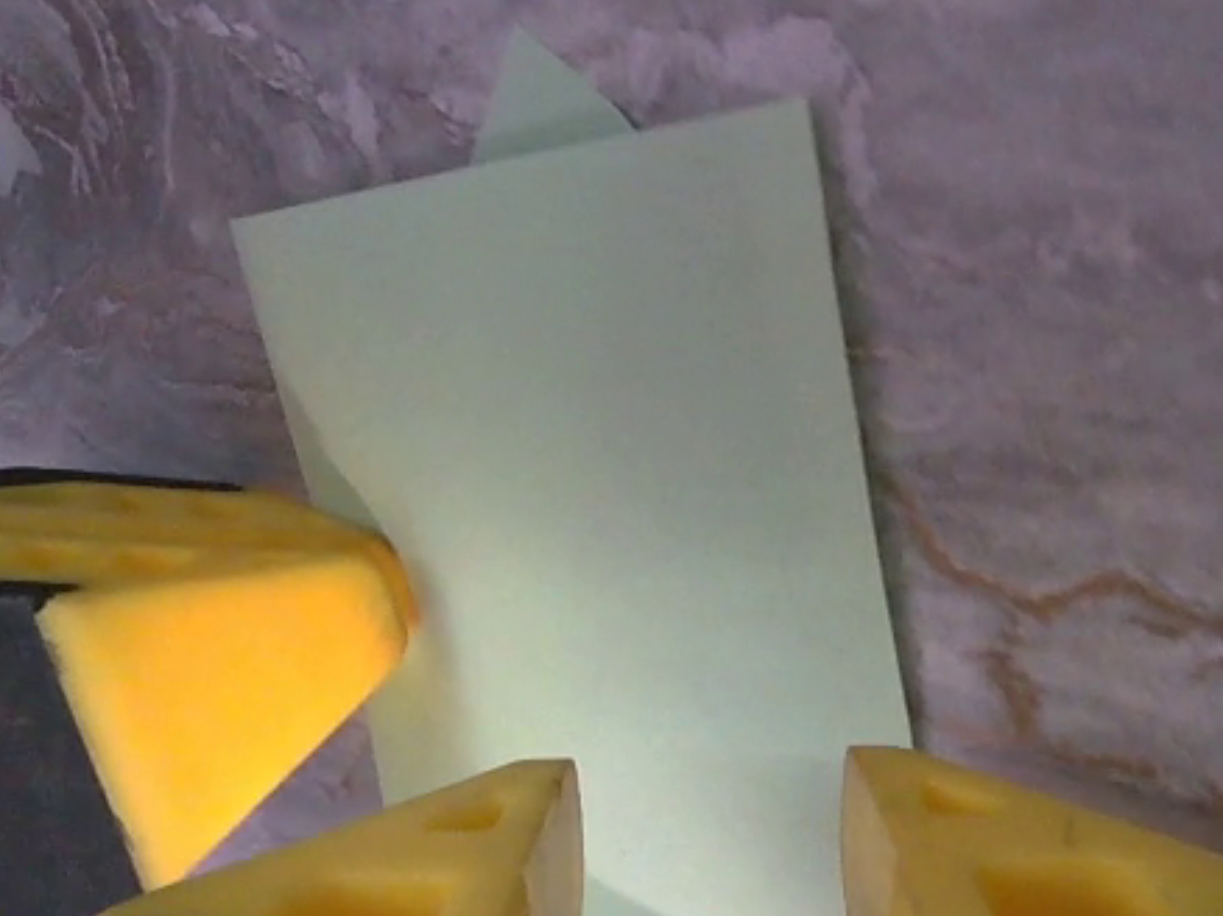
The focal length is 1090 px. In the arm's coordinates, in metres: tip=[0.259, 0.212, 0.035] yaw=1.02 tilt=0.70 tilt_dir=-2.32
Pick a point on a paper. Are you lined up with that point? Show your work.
Paper: pixel (565, 364)
Where the gripper would land if lowered straight down: (847, 692)
Offset right in the image ~ -0.036 m
Offset up in the image ~ 0.028 m
Image right, in the arm's axes = (cos(yaw), sin(yaw)) = (cos(1.02), sin(1.02)) = (0.523, 0.852)
Image up, in the arm's axes = (-sin(yaw), cos(yaw)) = (-0.852, 0.523)
Move = offset right * image right + offset up * image up = -0.036 * (0.523, 0.852) + 0.028 * (-0.852, 0.523) = (-0.043, -0.016) m
Target = tip + move = (0.259, 0.212) + (-0.043, -0.016) = (0.216, 0.196) m
Distance to move = sqrt((-0.043)**2 + (-0.016)**2) = 0.046 m
Lined up (within 0.02 m)? 0.046 >= 0.02, so no
